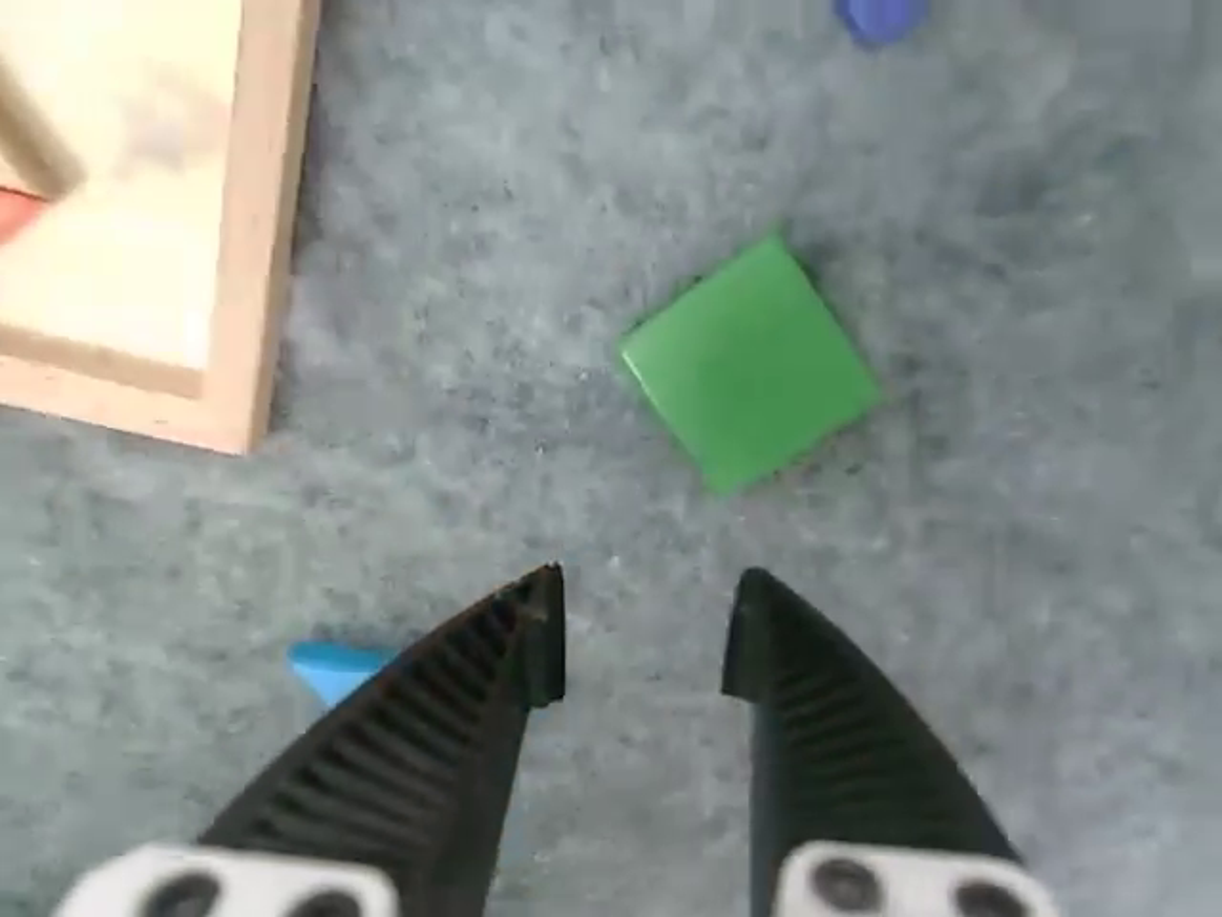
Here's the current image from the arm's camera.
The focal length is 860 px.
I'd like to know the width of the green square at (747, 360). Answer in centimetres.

Approximately 3.5 cm.

